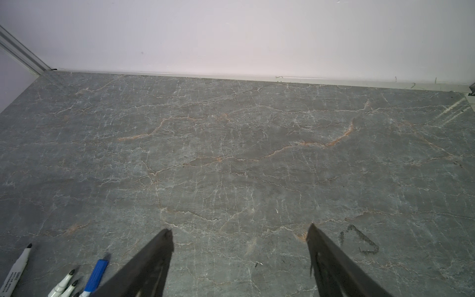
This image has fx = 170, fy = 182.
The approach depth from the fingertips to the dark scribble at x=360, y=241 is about 8.6 cm.
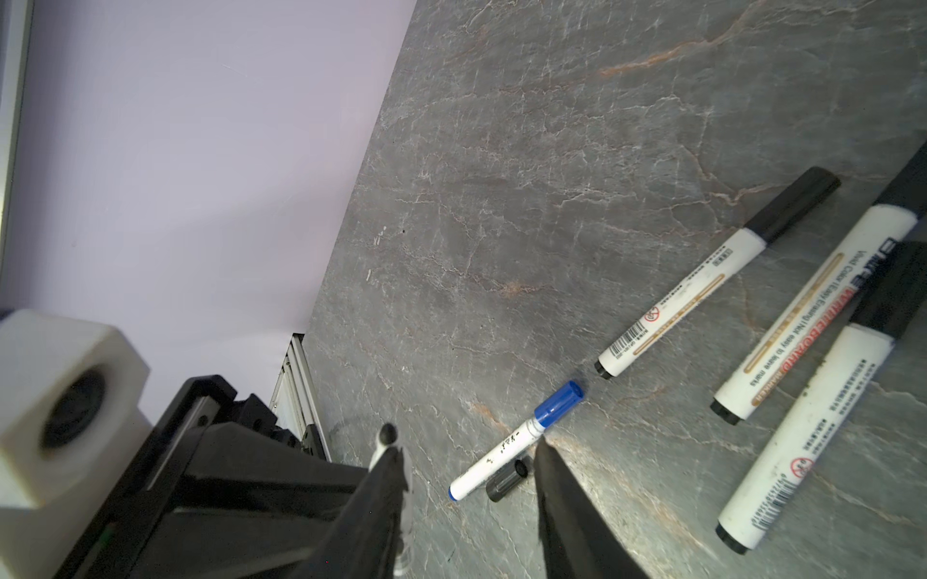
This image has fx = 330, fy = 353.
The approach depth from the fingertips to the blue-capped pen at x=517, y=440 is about 9.5 cm.
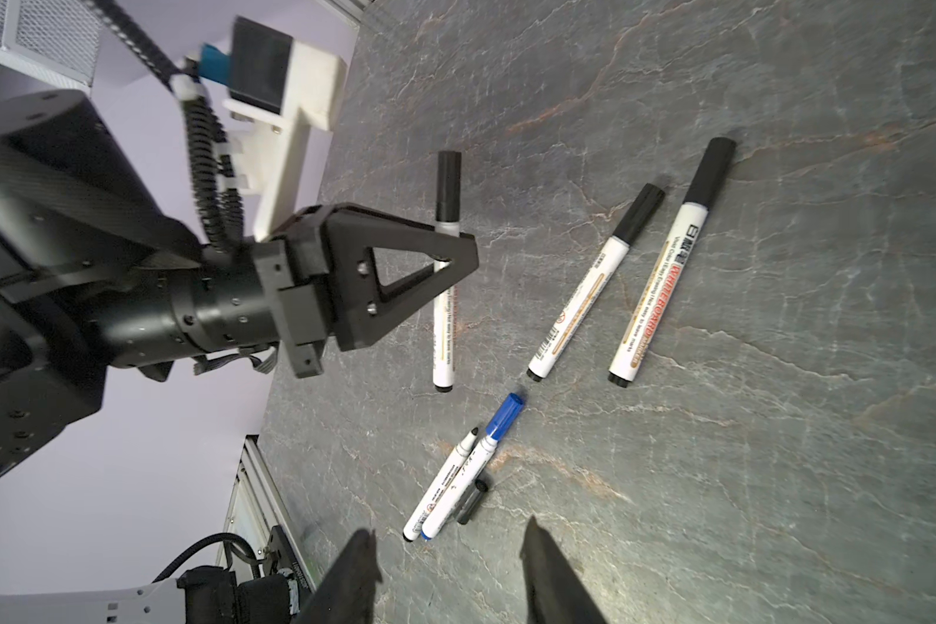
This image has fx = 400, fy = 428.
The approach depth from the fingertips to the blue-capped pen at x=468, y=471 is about 16.5 cm.
